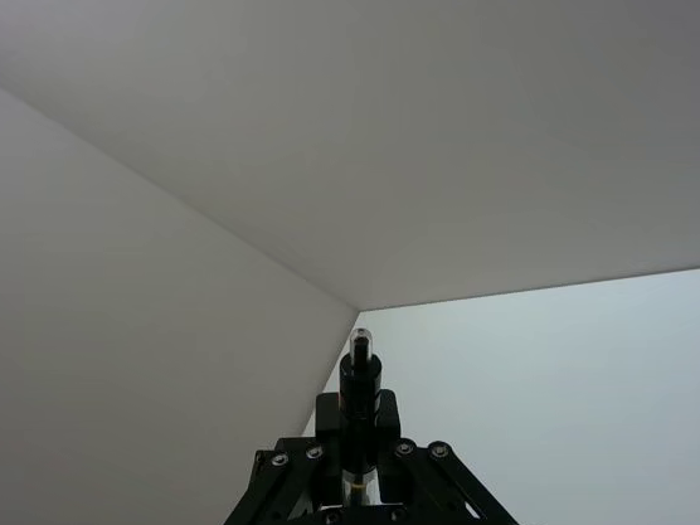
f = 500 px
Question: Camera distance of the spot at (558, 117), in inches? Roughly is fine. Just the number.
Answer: 13

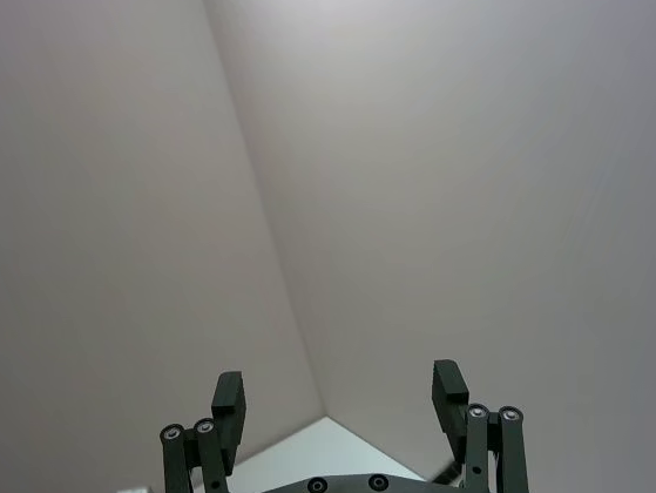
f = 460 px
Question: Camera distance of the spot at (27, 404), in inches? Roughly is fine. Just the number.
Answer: 32

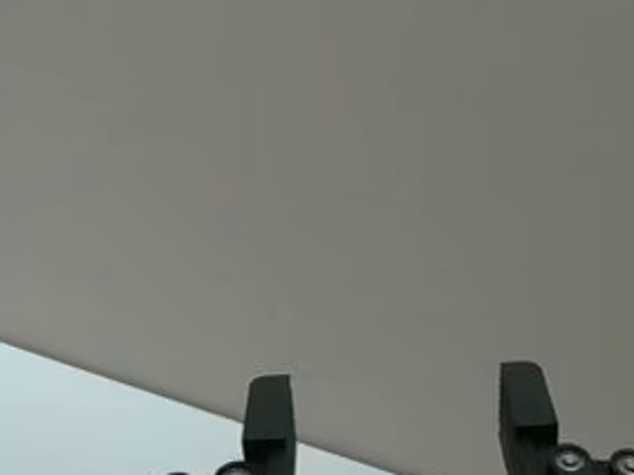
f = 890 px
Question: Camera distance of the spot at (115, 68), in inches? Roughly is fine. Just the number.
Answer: 15

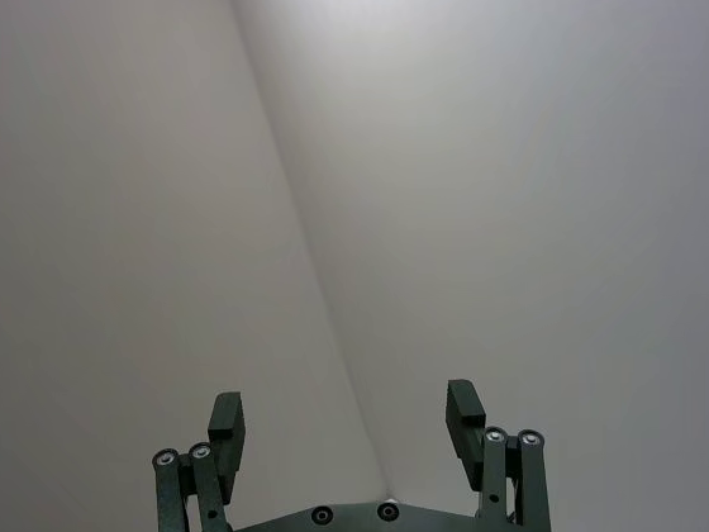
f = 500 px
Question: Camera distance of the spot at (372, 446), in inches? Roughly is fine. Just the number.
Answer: 41

